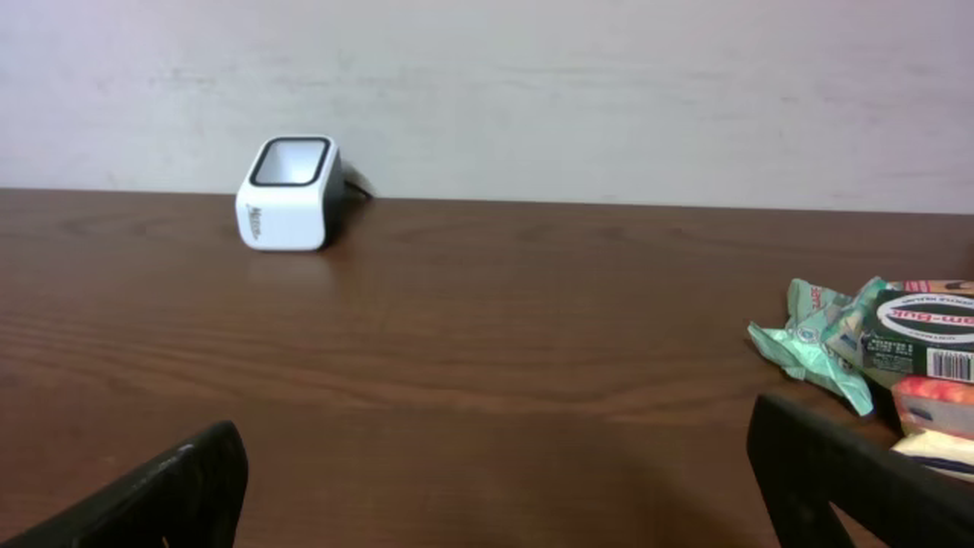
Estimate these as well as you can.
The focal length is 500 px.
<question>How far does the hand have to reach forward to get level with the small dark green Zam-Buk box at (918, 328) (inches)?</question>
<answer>The small dark green Zam-Buk box is 7.1 in ahead.</answer>
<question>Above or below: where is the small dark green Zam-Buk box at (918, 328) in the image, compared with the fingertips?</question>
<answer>The small dark green Zam-Buk box at (918, 328) appears above the fingertips in the image.</answer>
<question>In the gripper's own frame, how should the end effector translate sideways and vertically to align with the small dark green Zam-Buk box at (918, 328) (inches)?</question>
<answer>To center the small dark green Zam-Buk box at (918, 328) on the tool axis, the gripper moves 10.2 in to the right and 3.1 in down.</answer>
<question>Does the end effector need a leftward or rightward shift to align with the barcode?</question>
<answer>It's right for the barcode.</answer>
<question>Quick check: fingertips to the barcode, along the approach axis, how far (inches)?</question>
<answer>6.1 in in the pointing direction.</answer>
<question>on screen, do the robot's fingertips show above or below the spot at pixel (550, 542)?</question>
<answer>The robot's fingertips appear above the spot at pixel (550, 542) in the image.</answer>
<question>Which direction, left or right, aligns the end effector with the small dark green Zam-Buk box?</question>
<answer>Right, I think.</answer>
